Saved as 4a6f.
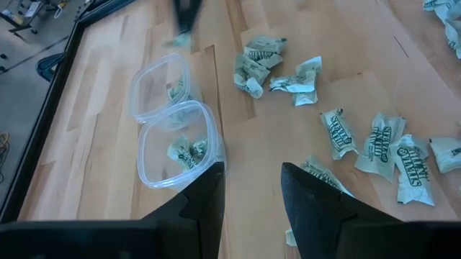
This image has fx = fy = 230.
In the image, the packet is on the right.
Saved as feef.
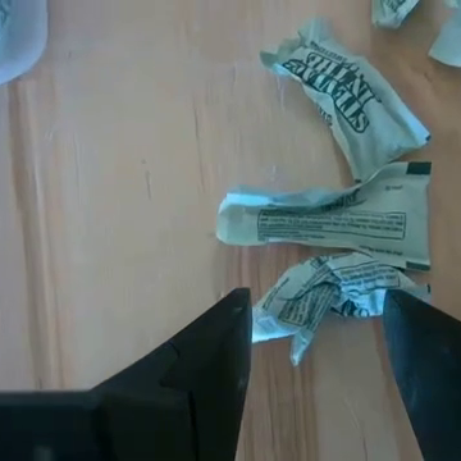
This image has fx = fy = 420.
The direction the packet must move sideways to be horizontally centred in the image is left.
